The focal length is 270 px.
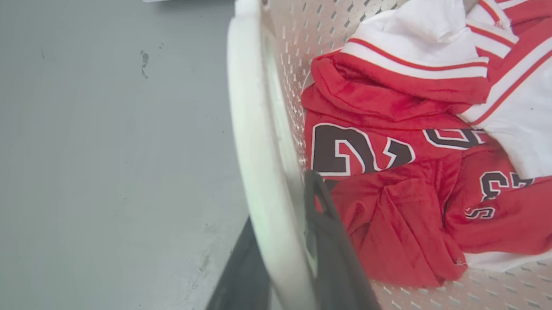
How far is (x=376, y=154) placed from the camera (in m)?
0.197

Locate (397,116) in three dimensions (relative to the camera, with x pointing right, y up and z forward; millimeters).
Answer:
(93, 30, 201)

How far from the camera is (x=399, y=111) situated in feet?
0.661

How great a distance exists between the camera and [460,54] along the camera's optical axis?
0.191 m

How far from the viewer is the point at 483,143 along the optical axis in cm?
19.3

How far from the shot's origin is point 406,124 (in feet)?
0.664

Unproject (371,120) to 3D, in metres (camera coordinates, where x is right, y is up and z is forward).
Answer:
(0.073, 0.027, 0.204)

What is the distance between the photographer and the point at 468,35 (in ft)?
0.623

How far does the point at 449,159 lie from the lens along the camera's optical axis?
194 mm

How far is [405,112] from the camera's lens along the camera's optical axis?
201mm

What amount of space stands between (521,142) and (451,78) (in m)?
0.069

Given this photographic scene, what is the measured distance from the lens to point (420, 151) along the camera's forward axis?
0.643 feet

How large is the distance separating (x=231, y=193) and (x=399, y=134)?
0.165 m

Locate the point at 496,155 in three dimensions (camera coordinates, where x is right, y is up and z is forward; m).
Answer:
(0.169, 0.000, 0.190)

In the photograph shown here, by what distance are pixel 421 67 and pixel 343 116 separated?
6.8 cm

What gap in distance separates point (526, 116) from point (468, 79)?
0.049 m
